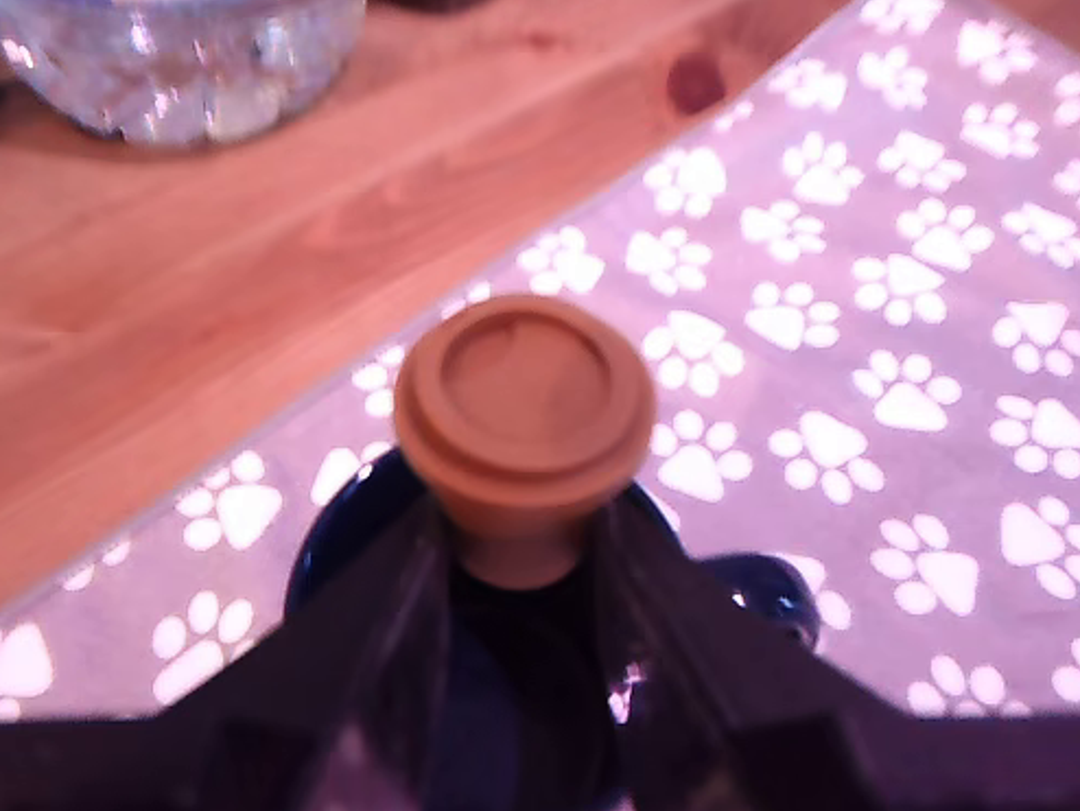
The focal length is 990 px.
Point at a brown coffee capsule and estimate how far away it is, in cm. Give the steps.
Position in the image: (525, 401)
Endpoints: (429, 487), (648, 373)
Apparent size = sqrt((648 - 429)^2 + (487 - 373)^2) = 247 px
Physical size ≈ 2.7 cm
Distance = focal length * physical size / apparent size = 990 * 2.7 / 247 = 10.8 cm
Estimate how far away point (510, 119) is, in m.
0.427
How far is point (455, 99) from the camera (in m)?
0.435
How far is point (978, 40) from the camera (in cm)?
43.8
